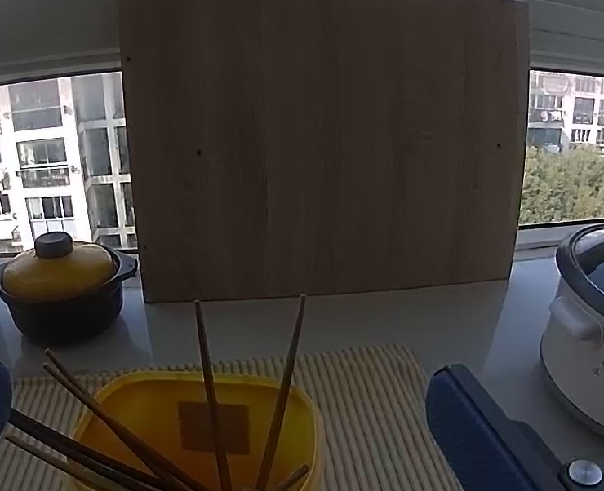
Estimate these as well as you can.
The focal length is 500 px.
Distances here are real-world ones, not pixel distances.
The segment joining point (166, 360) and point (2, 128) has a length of forty-three centimetres.
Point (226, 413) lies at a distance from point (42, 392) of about twenty-six centimetres.
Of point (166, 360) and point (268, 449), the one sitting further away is point (166, 360).
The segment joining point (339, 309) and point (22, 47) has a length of fifty-four centimetres.
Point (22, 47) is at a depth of fifty-three centimetres.
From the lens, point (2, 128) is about sixty-three centimetres away.
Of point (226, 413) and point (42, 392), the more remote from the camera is point (42, 392).
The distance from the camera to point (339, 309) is sixty-five centimetres.
